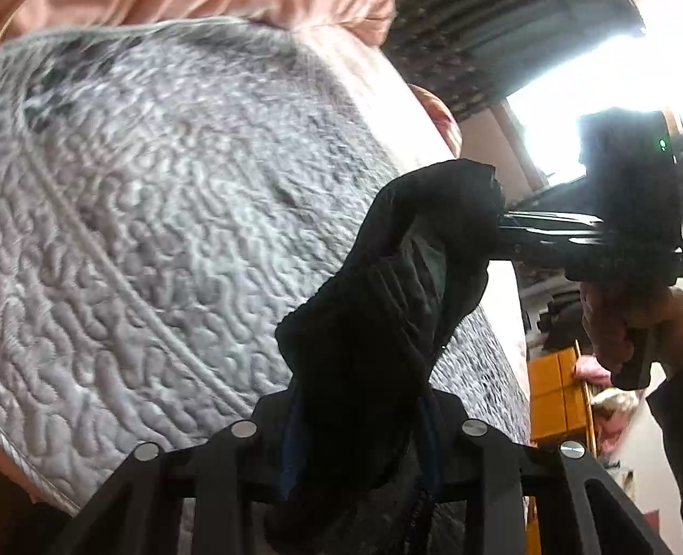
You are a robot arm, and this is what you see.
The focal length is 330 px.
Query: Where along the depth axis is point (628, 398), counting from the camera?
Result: approximately 1647 millimetres
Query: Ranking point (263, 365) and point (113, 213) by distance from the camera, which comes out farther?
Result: point (263, 365)
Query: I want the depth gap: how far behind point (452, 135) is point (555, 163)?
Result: approximately 1036 millimetres
